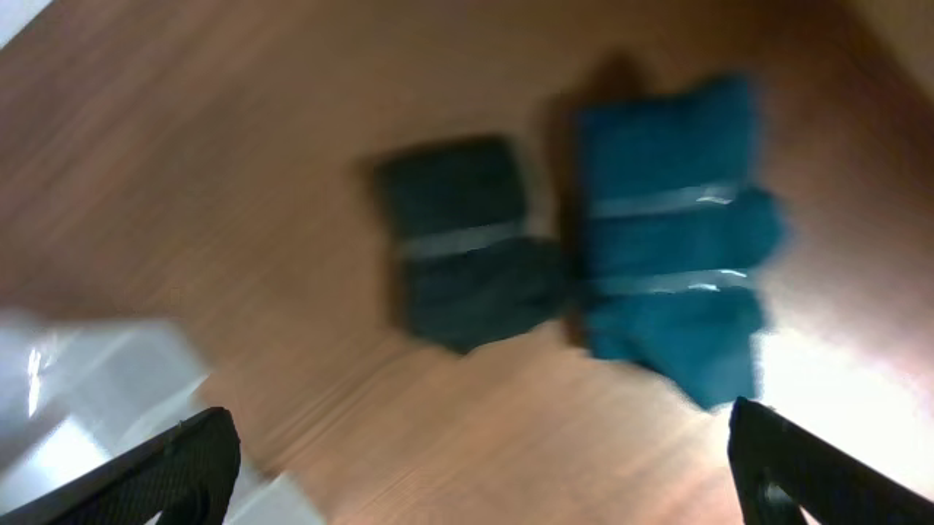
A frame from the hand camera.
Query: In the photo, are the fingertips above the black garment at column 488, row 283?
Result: no
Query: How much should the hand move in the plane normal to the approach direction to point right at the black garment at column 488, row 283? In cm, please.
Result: right by 1.7, then down by 9.1
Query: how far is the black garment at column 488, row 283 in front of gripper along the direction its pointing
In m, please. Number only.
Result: 0.242
